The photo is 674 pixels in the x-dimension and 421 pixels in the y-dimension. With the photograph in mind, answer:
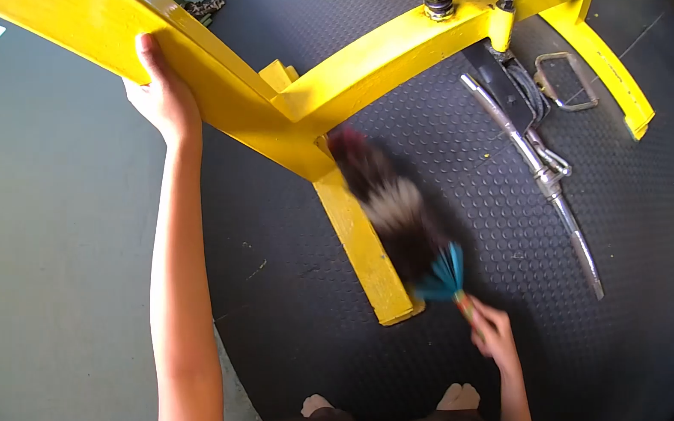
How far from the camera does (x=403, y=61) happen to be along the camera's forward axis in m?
0.281

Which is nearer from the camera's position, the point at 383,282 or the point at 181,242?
the point at 181,242

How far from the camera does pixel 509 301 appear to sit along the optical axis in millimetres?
376

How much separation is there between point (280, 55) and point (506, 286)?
78.8 cm

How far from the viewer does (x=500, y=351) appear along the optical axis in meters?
0.288

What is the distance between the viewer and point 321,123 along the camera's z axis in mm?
325

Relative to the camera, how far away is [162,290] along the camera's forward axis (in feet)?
0.553

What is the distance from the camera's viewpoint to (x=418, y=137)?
1.574 feet

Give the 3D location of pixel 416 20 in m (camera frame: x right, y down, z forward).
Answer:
(0.106, -0.244, 0.264)

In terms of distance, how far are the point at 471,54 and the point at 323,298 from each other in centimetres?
56.5

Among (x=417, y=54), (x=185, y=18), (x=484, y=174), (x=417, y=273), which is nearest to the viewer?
(x=185, y=18)

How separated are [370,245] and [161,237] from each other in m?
0.312

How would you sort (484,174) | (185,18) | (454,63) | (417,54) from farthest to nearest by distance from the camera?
(454,63) → (484,174) → (417,54) → (185,18)

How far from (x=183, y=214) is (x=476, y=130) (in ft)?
1.609

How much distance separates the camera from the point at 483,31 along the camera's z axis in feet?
0.881

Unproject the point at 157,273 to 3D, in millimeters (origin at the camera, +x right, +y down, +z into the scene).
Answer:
(-144, 51, 173)

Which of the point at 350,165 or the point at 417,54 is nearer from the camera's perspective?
the point at 417,54

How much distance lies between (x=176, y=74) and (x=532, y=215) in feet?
1.781

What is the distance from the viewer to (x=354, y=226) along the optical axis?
1.429ft

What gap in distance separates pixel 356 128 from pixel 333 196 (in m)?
0.169

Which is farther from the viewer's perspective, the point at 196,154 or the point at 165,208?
the point at 196,154

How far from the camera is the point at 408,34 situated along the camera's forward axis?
0.877 feet

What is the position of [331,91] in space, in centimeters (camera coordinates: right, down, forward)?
(-0.6, -14.2, 29.2)
